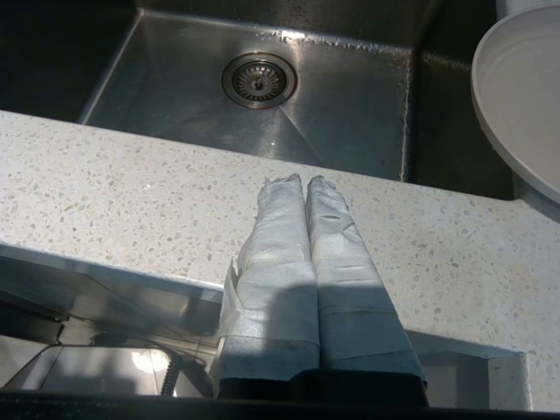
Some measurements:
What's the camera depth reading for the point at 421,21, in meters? 0.577 meters.
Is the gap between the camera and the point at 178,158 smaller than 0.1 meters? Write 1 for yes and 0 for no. 0
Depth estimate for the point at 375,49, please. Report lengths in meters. 0.618 meters.
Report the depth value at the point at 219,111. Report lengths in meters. 0.556 meters.
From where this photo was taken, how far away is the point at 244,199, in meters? 0.249 meters.
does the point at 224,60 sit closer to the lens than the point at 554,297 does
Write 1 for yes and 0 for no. 0
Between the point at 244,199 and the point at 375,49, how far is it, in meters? 0.483 meters.
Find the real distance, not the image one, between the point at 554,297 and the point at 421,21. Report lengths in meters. 0.493 meters.
